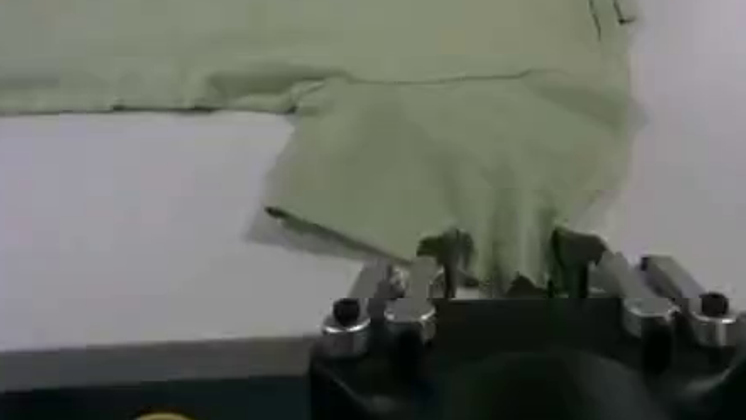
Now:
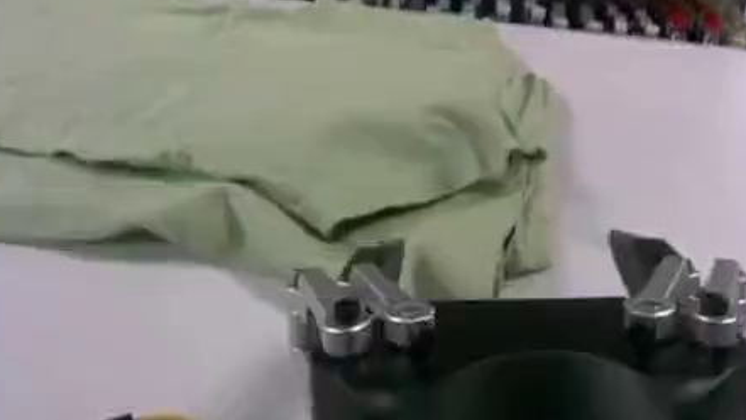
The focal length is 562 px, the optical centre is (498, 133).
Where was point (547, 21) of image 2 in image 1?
out of view
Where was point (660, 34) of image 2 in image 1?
out of view
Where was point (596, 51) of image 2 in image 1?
out of view
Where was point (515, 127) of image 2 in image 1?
out of view
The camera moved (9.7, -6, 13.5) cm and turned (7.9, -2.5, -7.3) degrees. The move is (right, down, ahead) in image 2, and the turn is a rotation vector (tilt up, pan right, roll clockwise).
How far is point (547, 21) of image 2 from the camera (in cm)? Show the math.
Match in image 1: out of view, so can't triangulate
Estimated depth ≈ 136.4 cm
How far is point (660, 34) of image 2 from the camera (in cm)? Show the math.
Match in image 1: out of view, so can't triangulate
Estimated depth ≈ 135.2 cm
